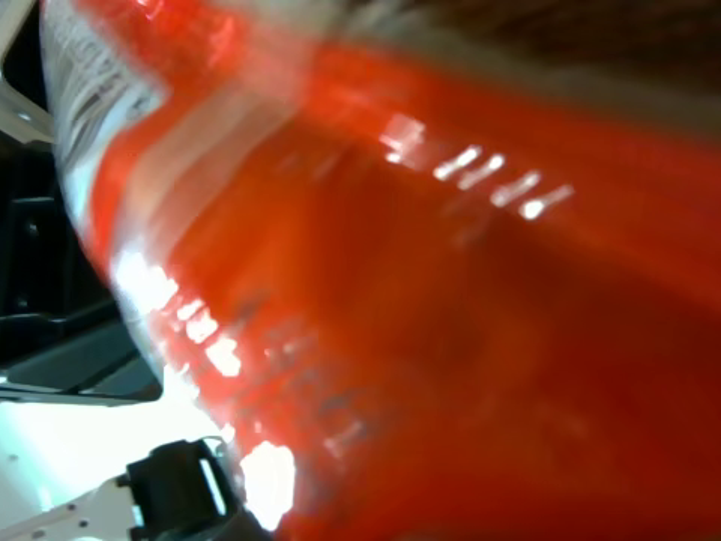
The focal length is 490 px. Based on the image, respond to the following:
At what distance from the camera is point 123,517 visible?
1.261 ft

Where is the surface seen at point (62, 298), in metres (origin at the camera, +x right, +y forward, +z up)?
(-0.075, 0.122, -0.007)

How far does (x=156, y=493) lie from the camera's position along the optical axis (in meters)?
0.407

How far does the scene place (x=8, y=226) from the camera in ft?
0.407

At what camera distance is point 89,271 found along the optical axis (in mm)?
130

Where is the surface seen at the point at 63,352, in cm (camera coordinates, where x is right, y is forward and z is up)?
(-7.0, 11.5, -1.9)

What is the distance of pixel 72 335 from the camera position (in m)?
0.115

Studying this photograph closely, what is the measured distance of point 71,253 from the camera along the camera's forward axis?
12.8 cm

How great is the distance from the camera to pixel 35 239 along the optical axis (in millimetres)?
126

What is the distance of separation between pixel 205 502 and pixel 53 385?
1.122ft

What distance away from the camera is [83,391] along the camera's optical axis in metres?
0.132

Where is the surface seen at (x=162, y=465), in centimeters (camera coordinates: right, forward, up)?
(-17.4, 42.8, -17.1)

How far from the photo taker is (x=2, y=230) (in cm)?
12.4
